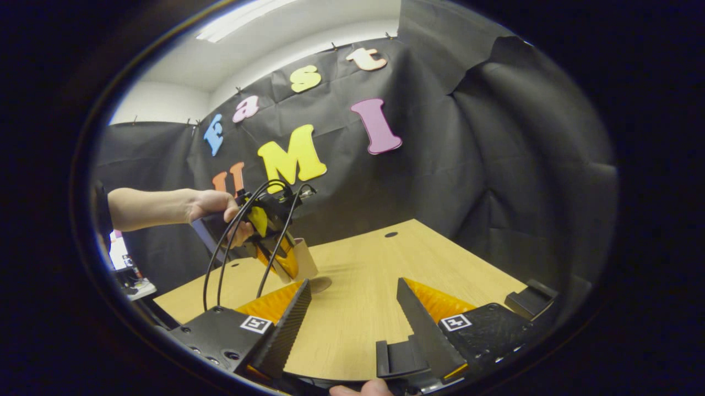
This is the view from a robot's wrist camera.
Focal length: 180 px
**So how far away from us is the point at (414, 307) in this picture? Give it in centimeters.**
Roughly 9.8 centimeters.

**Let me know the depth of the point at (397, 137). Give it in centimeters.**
It's about 69.1 centimeters away.

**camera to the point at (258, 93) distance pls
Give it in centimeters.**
That's 88.3 centimeters.

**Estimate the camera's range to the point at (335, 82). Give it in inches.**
I'd estimate 30.9 inches.

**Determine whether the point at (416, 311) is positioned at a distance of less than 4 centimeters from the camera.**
no

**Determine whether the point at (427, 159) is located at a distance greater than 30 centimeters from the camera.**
yes

